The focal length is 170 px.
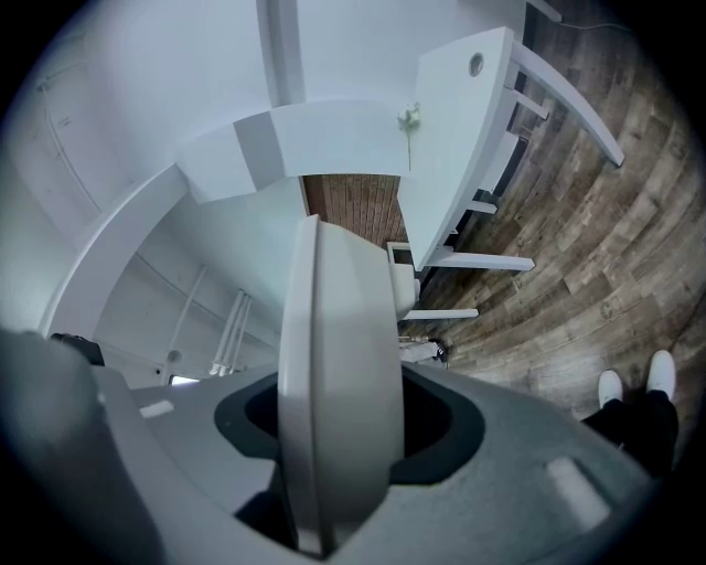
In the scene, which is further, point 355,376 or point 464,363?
point 464,363

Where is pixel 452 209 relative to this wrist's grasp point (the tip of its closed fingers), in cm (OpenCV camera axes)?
(28.0, -23.9, 28.8)

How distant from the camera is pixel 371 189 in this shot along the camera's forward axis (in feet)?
3.580

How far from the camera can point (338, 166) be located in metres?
0.795

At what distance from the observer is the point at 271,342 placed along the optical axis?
11.689 feet

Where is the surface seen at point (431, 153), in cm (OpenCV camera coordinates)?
(26.5, -41.4, 45.0)

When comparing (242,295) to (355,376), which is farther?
(242,295)

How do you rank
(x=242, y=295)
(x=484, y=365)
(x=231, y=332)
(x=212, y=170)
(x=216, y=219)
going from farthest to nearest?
(x=242, y=295) → (x=231, y=332) → (x=216, y=219) → (x=484, y=365) → (x=212, y=170)

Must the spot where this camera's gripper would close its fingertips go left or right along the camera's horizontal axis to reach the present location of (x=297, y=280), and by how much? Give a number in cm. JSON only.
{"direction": "left", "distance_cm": 2.1}

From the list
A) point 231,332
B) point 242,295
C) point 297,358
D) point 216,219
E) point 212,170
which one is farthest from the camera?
point 242,295

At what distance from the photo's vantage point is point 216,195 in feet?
2.480

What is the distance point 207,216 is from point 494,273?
7.423 ft

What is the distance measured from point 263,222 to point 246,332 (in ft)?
7.665

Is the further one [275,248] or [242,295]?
[242,295]

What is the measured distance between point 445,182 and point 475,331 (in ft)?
4.010

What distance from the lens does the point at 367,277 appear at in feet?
0.308

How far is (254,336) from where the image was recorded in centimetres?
283.5

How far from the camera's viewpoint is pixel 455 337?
54.46 inches

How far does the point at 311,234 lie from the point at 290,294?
0.037 metres

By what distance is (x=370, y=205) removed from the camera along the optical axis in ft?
3.963

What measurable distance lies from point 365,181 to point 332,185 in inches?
9.19

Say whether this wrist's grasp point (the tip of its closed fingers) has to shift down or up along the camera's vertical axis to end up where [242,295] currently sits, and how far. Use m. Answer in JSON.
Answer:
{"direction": "down", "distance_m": 0.209}

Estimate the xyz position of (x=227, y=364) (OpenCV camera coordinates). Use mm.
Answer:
(-1577, 1106, 1660)

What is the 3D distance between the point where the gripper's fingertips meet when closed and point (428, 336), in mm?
2206

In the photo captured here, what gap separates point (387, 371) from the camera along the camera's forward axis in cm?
7.5

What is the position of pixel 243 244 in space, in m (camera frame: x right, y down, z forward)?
(-1.031, -0.309, 1.385)

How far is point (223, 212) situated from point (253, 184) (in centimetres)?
62.6
